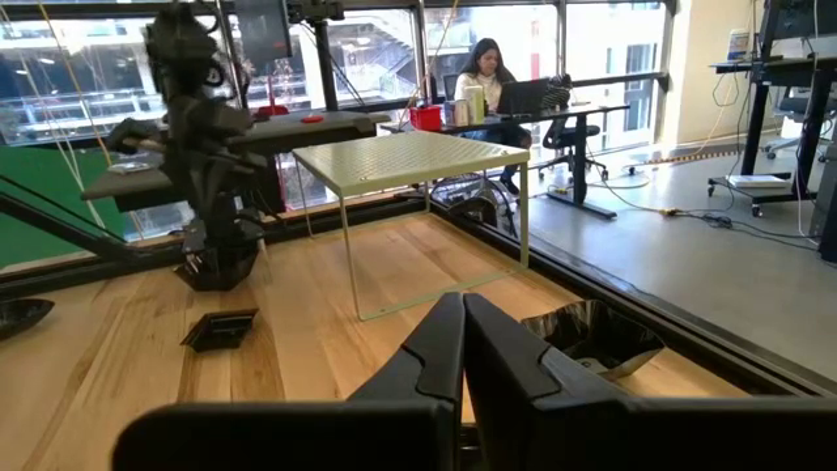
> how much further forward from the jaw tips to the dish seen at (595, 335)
23.0 cm or so.
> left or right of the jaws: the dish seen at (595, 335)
Right, that's it.
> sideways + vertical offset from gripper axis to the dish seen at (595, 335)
Move 14.1 cm to the right and 16.0 cm down.
